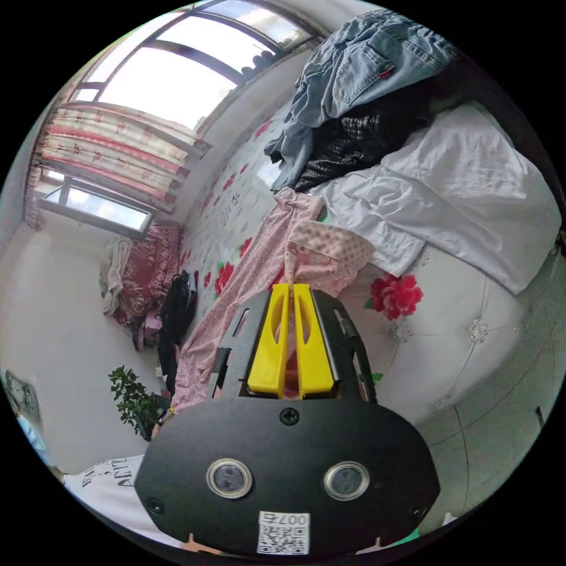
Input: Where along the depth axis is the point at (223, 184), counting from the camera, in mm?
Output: 1158mm
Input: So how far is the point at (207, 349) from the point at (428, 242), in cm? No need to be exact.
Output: 80cm
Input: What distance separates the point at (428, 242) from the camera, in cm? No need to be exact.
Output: 22cm
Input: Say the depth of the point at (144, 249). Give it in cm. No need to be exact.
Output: 135cm
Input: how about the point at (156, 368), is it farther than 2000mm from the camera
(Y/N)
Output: N
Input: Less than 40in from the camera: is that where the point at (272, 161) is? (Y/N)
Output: Y
